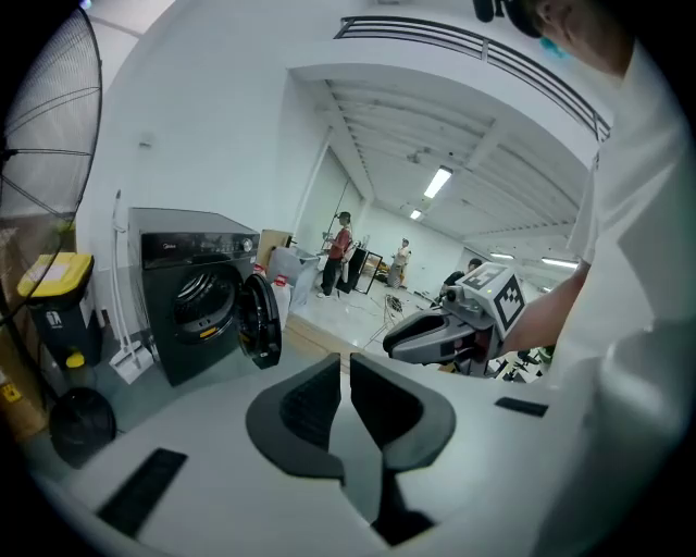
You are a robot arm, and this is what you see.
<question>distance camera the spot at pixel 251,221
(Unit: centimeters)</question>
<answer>161.4</answer>
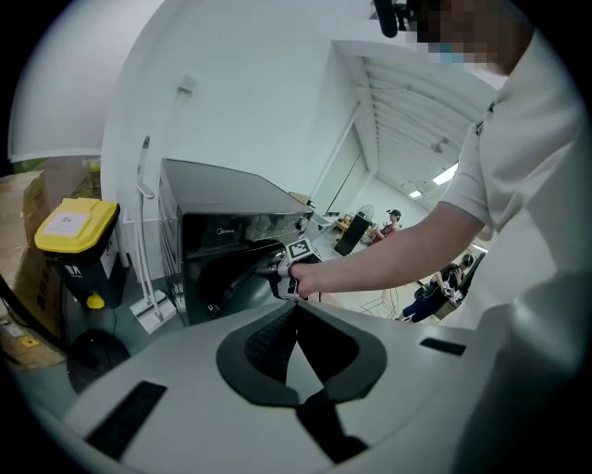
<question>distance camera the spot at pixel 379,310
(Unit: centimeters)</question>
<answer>210.0</answer>
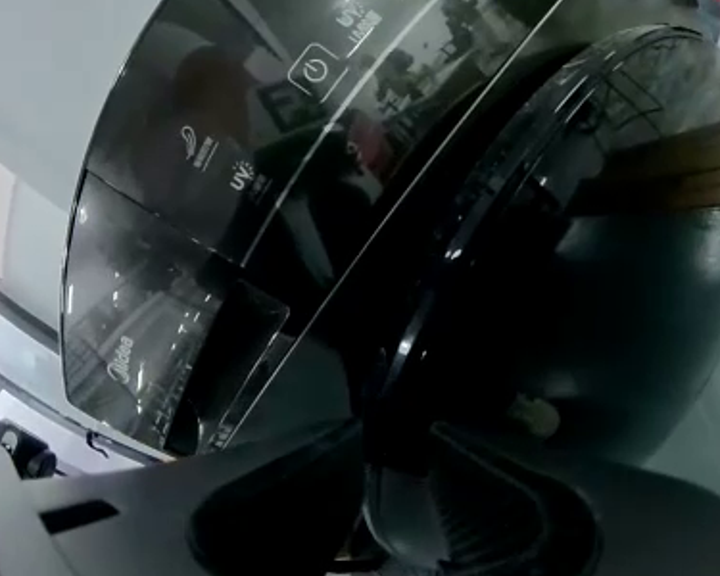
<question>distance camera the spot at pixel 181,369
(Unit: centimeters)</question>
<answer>15.7</answer>
